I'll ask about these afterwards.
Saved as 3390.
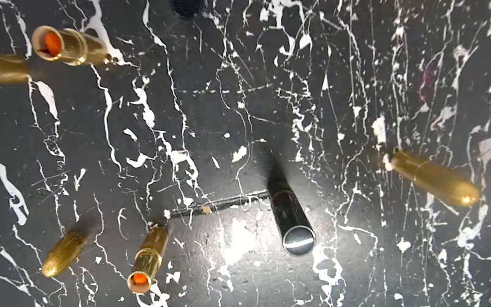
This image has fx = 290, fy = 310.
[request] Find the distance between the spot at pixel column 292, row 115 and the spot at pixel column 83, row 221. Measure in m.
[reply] 0.191
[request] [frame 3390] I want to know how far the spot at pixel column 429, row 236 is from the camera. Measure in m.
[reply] 0.257
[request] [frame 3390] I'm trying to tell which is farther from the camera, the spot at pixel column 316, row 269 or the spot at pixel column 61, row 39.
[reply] spot at pixel column 316, row 269
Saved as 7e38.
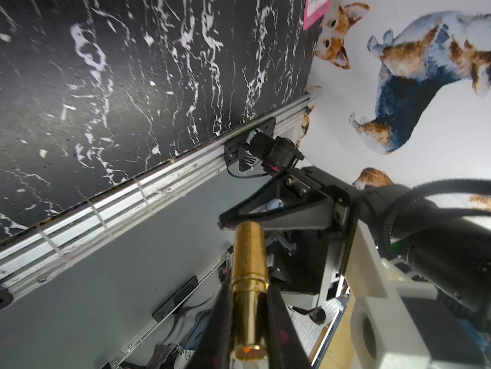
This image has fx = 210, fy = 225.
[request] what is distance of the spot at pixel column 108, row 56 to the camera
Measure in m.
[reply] 0.248
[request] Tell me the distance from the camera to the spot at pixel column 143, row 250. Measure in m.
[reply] 0.465
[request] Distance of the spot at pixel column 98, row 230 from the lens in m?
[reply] 0.359
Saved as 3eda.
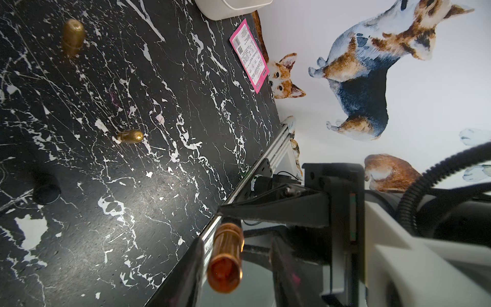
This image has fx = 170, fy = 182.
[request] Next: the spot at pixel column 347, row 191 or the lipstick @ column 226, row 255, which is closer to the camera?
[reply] lipstick @ column 226, row 255
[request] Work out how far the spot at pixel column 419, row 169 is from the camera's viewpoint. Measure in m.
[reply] 0.535
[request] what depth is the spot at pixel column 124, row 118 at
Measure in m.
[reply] 0.282
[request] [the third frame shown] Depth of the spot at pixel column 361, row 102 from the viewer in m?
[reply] 0.534
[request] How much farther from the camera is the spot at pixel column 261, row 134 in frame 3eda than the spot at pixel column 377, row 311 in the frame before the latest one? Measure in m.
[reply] 0.483
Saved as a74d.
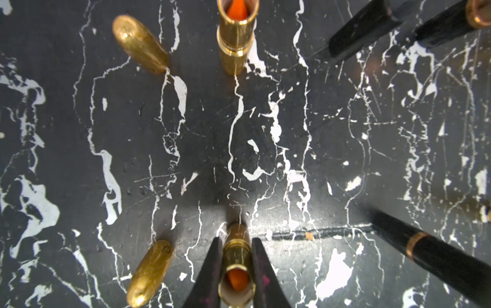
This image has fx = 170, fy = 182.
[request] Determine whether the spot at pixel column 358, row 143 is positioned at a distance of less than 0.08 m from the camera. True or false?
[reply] false
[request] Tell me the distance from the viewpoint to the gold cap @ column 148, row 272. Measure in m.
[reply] 0.106
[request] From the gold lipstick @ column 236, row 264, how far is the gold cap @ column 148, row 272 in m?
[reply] 0.068
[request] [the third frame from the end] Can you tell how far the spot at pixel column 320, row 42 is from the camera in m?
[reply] 0.607
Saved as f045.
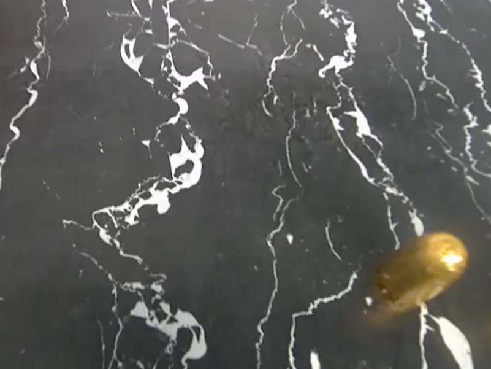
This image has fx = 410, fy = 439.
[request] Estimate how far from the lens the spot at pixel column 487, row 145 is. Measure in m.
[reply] 0.225
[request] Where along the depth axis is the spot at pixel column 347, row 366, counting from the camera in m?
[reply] 0.163
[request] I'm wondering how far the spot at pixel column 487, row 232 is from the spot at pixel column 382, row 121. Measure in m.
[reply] 0.063
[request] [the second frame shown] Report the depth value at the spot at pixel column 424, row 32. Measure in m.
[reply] 0.450
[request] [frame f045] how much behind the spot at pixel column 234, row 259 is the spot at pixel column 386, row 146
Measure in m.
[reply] 0.041
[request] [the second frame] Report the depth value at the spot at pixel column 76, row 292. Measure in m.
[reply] 0.393
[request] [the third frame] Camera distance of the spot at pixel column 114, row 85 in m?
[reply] 0.271
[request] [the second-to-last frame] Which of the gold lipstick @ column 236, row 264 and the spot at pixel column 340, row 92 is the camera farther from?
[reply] spot at pixel column 340, row 92
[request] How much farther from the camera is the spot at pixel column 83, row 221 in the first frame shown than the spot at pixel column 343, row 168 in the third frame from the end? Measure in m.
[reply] 0.114
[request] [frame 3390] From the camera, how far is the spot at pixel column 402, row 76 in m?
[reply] 0.224
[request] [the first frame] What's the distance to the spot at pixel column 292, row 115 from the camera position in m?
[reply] 0.227
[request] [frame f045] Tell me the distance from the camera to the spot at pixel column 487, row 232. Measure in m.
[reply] 0.201
